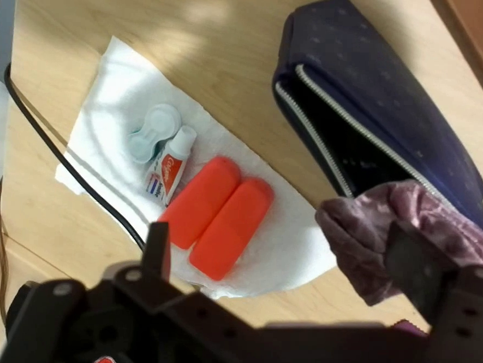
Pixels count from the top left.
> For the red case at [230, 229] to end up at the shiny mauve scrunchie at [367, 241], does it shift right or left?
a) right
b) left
a
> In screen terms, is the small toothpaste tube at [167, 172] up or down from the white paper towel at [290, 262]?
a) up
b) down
a
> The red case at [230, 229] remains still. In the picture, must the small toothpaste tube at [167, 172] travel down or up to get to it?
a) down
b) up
a
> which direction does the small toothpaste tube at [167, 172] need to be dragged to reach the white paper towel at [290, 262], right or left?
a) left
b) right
b
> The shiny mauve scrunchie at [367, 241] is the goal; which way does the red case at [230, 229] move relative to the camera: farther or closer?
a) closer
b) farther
a
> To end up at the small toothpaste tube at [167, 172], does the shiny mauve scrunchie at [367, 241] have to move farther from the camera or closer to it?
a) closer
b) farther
b
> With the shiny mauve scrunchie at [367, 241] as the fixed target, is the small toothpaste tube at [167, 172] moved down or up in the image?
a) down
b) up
a
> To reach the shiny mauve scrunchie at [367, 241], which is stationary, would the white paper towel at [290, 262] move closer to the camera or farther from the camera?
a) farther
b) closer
b
